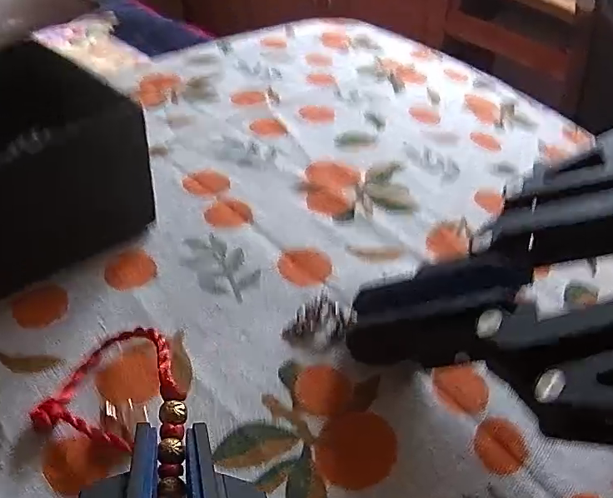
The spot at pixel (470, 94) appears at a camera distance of 0.352m.
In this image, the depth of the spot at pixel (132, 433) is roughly 0.136m.
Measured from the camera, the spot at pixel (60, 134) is 0.149m away.
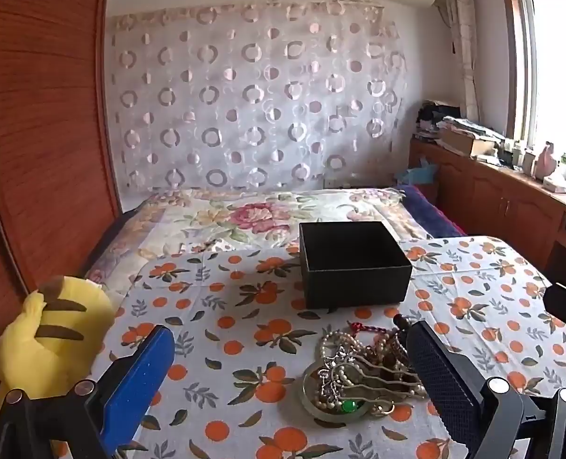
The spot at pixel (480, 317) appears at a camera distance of 0.299m.
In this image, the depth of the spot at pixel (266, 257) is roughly 0.448m.
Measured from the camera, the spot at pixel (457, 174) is 1.668m away.
